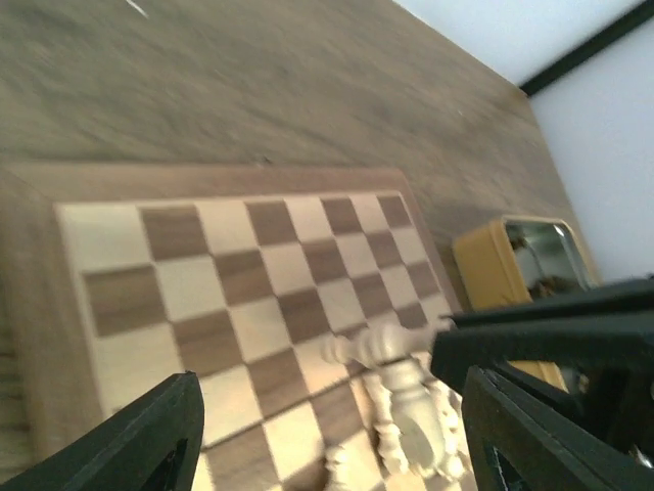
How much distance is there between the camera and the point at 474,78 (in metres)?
0.65

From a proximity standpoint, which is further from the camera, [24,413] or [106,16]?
[106,16]

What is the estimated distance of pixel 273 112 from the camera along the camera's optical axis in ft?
1.06

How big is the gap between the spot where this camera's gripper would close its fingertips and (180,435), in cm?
3.5

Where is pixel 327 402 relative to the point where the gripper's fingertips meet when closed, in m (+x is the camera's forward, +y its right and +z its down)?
(0.128, -0.003, 0.051)

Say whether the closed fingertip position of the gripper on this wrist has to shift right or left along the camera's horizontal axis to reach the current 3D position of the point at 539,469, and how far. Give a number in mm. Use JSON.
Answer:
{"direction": "right", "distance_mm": 32}

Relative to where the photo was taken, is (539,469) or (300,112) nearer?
(539,469)

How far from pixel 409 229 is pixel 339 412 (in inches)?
6.52

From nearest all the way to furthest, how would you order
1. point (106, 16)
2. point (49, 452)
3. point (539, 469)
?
point (539, 469), point (49, 452), point (106, 16)

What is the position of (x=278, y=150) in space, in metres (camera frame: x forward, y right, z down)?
(0.311, -0.041, -0.076)

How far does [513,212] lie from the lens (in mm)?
545

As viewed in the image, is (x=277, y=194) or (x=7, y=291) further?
(x=277, y=194)

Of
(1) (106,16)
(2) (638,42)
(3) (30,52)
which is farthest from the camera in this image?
(2) (638,42)

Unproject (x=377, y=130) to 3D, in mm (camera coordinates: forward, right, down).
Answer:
(410, 48, -121)

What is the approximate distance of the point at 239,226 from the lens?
0.761 ft

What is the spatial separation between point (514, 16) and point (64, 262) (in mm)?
774

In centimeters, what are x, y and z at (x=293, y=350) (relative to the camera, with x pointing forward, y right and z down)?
(22.2, -2.1, 5.6)

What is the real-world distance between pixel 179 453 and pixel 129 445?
2.3 centimetres

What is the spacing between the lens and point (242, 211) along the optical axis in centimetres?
23.8

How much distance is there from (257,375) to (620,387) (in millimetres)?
154

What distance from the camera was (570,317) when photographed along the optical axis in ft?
0.46

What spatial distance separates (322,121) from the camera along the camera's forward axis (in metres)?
0.36

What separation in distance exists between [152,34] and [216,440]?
26.7 cm

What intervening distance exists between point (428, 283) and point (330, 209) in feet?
0.34

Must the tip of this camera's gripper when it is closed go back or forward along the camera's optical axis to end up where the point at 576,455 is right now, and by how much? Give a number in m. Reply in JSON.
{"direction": "back", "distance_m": 0.039}

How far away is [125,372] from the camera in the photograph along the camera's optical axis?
0.551 feet

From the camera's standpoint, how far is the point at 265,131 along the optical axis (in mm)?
310
